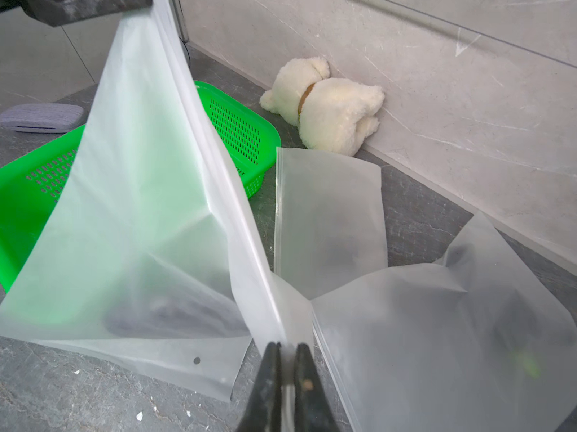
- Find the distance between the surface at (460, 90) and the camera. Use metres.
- 0.374m.
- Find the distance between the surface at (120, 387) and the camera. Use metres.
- 0.296m.
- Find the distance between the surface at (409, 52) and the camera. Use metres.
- 0.391m.
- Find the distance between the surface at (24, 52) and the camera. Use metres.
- 0.550m.
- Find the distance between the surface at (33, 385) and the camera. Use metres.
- 0.295m.
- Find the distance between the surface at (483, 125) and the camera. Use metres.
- 0.381m.
